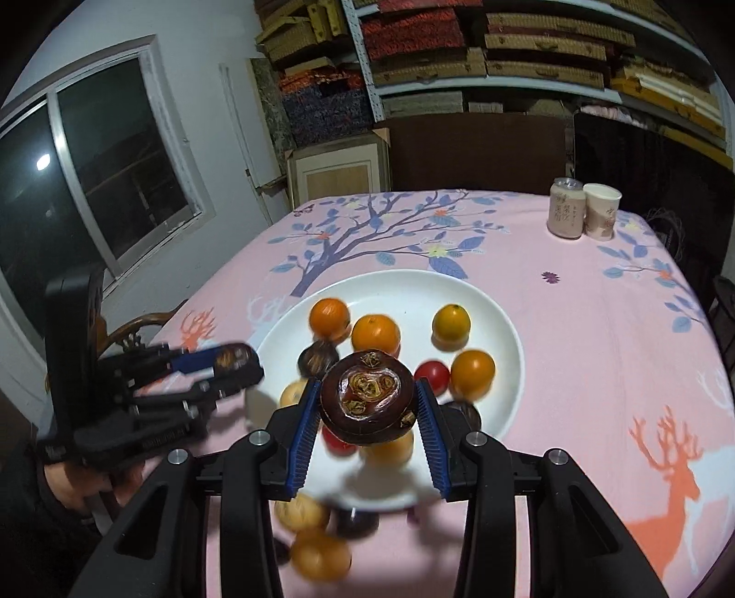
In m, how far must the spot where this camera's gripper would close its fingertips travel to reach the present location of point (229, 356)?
0.12

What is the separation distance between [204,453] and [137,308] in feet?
3.85

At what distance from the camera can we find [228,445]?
0.24 meters

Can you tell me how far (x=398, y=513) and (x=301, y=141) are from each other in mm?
1851

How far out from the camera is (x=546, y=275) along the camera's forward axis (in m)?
0.33

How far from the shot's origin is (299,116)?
137.1 cm

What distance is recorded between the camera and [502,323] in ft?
0.80

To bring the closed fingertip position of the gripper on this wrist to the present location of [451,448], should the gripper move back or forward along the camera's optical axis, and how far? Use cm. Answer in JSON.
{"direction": "back", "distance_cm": 5.6}

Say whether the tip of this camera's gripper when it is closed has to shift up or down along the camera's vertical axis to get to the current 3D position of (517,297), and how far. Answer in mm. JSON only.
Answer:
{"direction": "up", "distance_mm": 55}

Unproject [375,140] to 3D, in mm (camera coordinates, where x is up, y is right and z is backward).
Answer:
(838, 24, -1189)

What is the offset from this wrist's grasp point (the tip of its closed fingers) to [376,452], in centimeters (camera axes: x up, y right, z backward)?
(-5.9, 0.3, -4.8)

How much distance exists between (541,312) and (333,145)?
4.676 feet

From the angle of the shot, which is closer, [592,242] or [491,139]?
[592,242]

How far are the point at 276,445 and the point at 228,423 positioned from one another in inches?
9.32

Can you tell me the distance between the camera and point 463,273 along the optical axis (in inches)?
14.37

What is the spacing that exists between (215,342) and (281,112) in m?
1.65

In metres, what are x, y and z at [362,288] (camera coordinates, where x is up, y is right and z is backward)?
(0.031, -0.010, -0.342)

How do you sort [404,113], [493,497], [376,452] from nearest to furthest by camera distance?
1. [493,497]
2. [376,452]
3. [404,113]

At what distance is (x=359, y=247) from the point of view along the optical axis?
0.47m

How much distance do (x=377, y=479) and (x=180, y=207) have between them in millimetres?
1560

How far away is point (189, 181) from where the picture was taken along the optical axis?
44.26 inches

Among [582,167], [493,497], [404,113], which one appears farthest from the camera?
[404,113]

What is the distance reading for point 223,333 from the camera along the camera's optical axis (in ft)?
1.21

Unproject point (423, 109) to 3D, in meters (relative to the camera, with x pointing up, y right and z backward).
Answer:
(0.967, 0.254, -1.069)

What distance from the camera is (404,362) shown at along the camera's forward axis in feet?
0.89

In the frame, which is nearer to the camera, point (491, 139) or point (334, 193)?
point (491, 139)

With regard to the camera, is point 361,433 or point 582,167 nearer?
point 361,433
